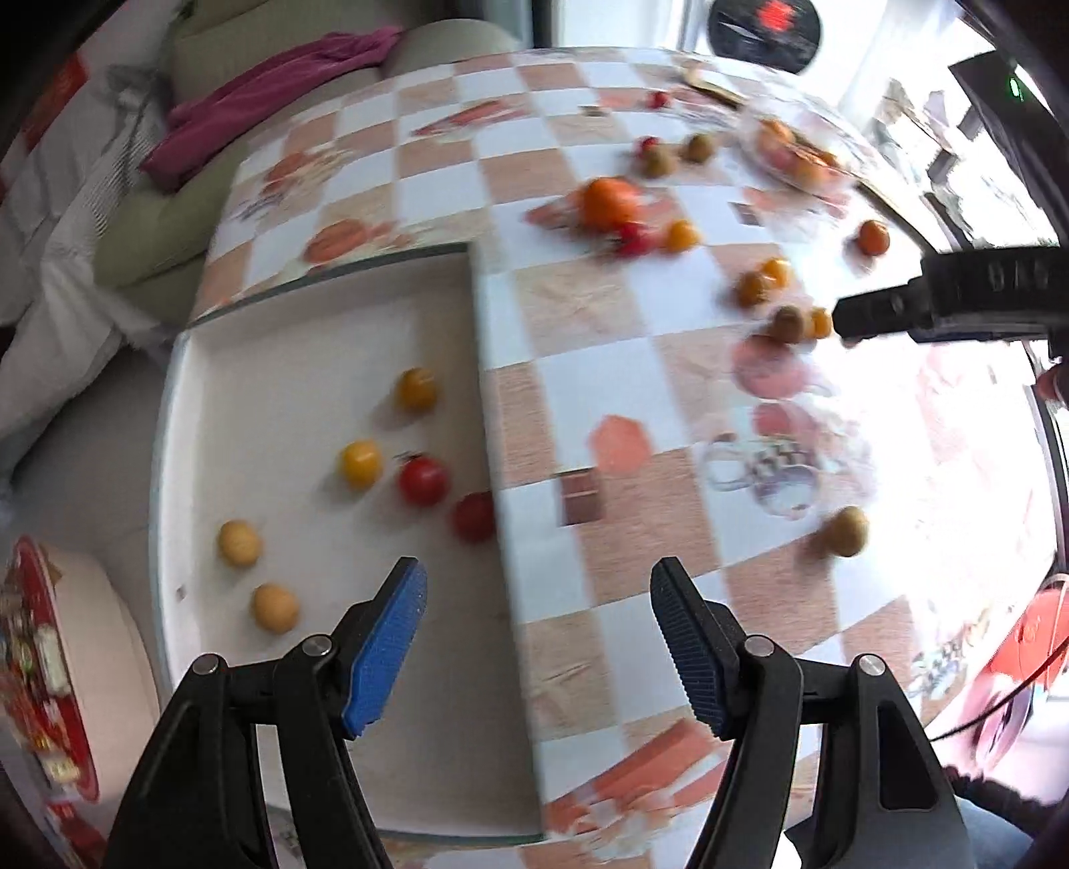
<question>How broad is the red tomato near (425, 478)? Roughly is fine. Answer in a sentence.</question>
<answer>The width of the red tomato near (425, 478) is 23 millimeters.</answer>
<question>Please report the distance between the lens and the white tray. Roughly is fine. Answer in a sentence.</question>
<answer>The distance between the camera and the white tray comes out to 211 millimeters.</answer>
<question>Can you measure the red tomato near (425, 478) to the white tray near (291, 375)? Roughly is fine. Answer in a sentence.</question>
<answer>From the red tomato near (425, 478) to the white tray near (291, 375) it is 119 millimeters.</answer>
